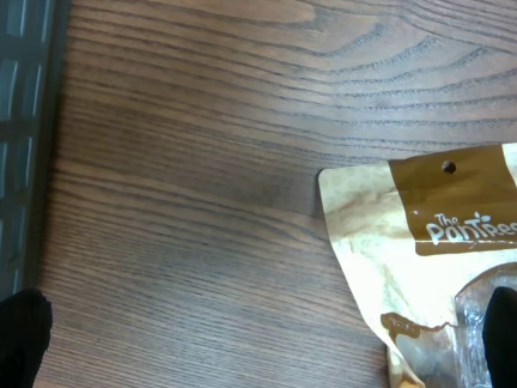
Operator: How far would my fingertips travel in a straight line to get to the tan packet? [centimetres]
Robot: 16.0
